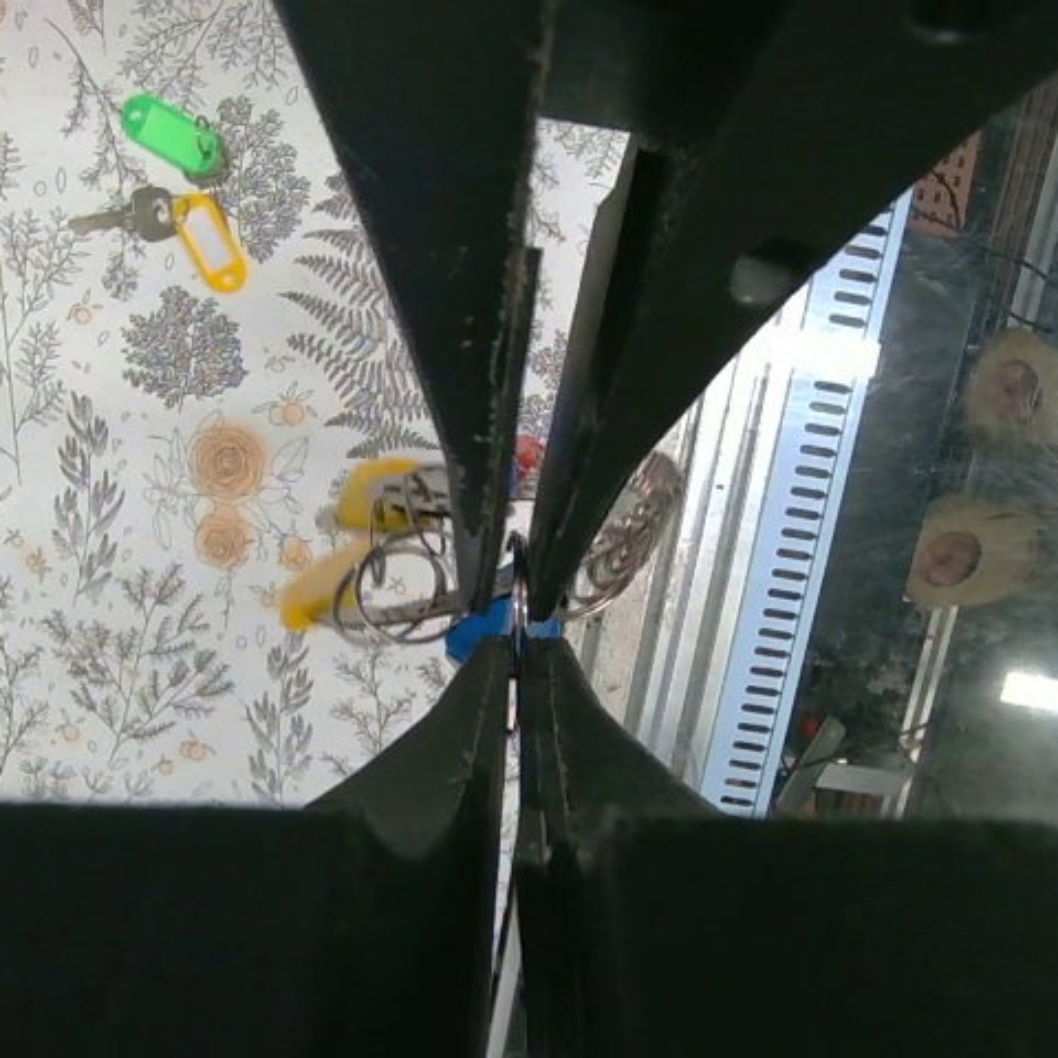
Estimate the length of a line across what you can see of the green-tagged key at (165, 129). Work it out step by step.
Actual size ≈ 5.2 cm
Endpoints: (124, 104), (220, 162)
Apparent size = √((220 − 124)² + (162 − 104)²) = 112 px
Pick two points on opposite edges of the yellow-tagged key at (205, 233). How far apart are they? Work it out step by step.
Actual size ≈ 5.0 cm
Endpoints: (186, 197), (235, 290)
Apparent size = √((235 − 186)² + (290 − 197)²) = 105 px
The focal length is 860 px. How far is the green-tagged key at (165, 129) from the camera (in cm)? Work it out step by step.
Depth = focal length × actual size / apparent size = 860 × 5.2 / 112 = 39.9 cm
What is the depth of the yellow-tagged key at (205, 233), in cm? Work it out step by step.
Depth = focal length × actual size / apparent size = 860 × 5.0 / 105 = 41.0 cm
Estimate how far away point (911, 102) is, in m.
0.062
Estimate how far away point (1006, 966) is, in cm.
3.0
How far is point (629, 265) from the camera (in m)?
0.088
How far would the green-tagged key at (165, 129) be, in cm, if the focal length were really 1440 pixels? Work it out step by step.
Depth = focal length × actual size / apparent size = 1440 × 5.2 / 112 = 66.9 cm
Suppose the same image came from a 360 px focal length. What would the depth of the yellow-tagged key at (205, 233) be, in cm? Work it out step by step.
Depth = focal length × actual size / apparent size = 360 × 5.0 / 105 = 17.1 cm
